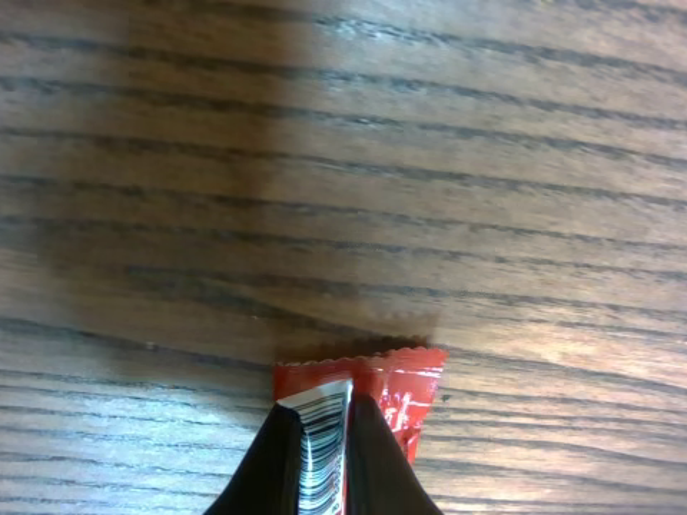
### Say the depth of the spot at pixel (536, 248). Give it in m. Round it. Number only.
0.09

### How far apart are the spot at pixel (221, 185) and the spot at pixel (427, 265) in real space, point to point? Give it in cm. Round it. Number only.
4

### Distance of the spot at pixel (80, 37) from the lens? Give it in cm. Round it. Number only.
6

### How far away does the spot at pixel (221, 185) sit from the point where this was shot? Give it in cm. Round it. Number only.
7

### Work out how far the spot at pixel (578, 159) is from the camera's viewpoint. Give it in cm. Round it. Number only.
9

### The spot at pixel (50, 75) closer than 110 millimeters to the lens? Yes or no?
Yes.

